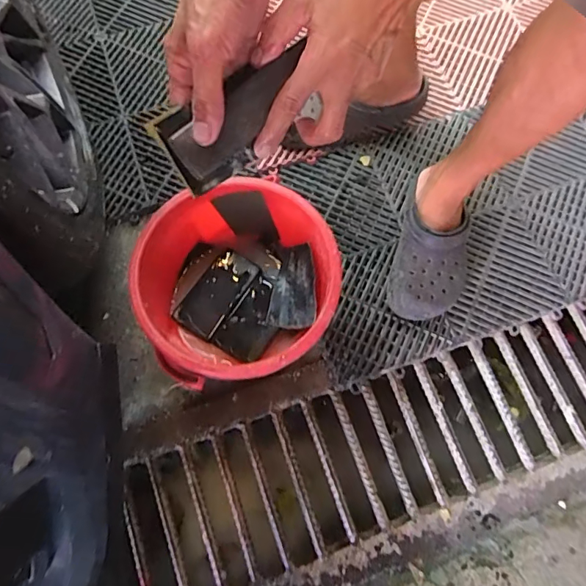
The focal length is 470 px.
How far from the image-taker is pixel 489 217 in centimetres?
82.7

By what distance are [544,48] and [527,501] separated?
0.611 m

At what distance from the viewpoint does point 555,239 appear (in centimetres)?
82.5

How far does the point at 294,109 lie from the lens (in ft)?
1.259

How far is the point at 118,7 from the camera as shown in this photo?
0.966m

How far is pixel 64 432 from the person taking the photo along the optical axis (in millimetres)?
410

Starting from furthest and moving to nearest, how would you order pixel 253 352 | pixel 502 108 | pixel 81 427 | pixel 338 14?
pixel 253 352
pixel 502 108
pixel 81 427
pixel 338 14

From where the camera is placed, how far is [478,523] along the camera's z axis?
2.275 ft

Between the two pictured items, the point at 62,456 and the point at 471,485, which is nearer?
the point at 62,456

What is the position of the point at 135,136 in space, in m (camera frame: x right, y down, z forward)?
(-0.292, -0.290, 0.879)

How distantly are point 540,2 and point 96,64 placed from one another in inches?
35.03

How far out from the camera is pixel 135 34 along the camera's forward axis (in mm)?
943

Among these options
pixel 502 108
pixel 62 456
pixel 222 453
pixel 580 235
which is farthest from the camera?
pixel 580 235

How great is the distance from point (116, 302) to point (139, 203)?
0.595ft

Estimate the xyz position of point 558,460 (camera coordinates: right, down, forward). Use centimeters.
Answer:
(40.6, 25.6, 72.6)

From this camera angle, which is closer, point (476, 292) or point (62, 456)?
point (62, 456)

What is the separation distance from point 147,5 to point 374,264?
71.9cm

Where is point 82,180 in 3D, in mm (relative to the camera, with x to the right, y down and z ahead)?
(-315, -169, 710)

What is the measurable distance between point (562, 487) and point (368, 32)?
69.9cm

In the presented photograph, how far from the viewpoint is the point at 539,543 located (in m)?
0.689

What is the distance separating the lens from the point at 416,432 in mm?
725

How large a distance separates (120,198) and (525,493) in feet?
2.665

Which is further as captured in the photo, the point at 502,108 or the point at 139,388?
the point at 139,388
